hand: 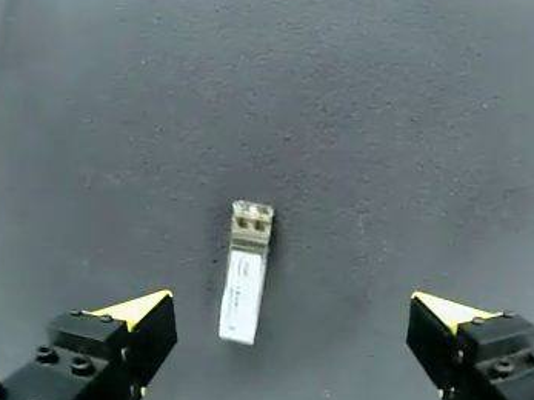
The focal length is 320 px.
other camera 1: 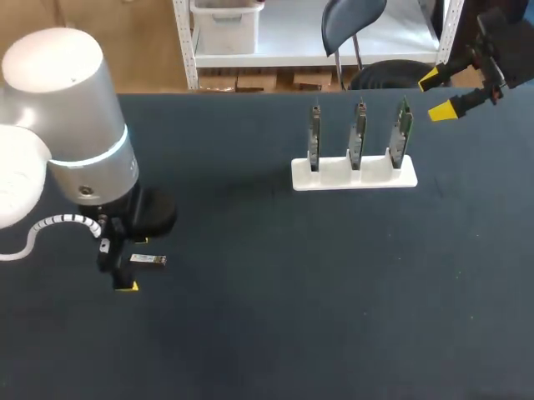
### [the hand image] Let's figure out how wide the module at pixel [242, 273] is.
Around 0.014 m.

